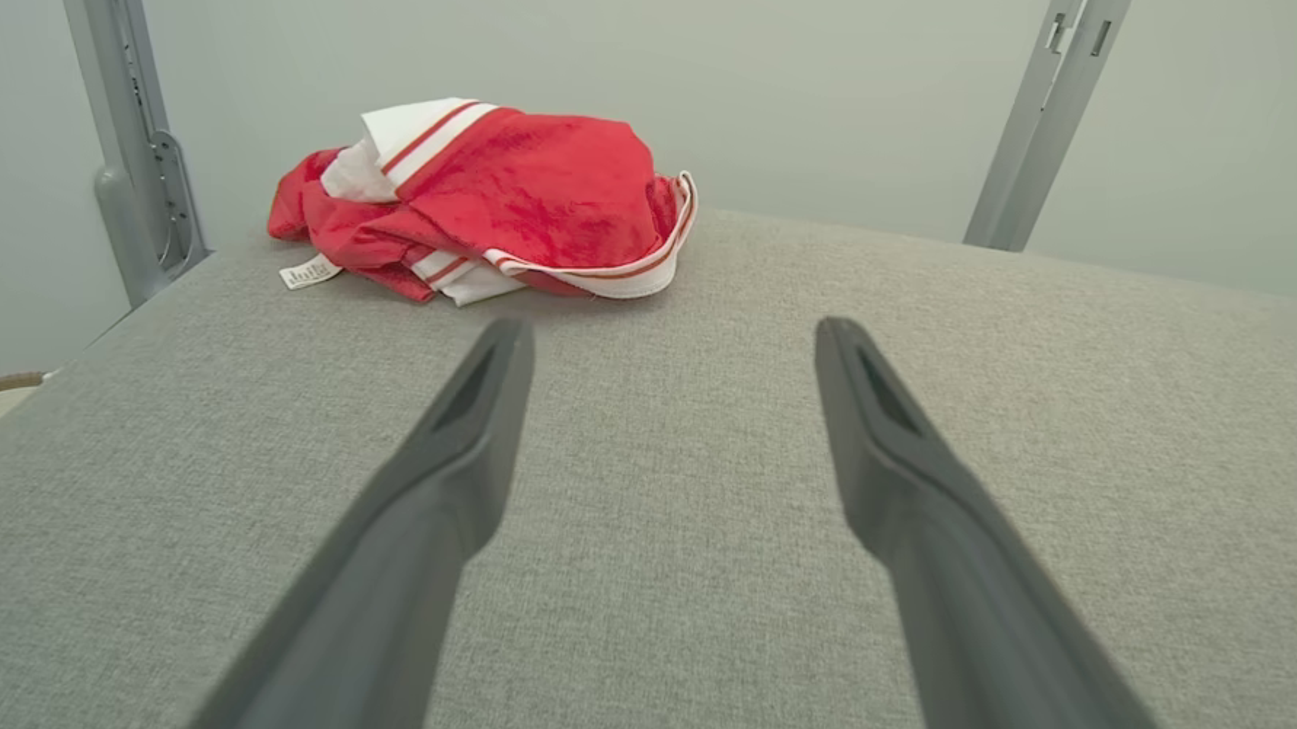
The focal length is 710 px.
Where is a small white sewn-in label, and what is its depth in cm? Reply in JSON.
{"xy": [315, 271], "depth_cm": 39.0}
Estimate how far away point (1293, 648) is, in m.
0.241
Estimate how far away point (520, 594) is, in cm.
23.6
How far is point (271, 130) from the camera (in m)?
0.839
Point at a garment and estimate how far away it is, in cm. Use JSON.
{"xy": [489, 198], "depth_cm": 36.2}
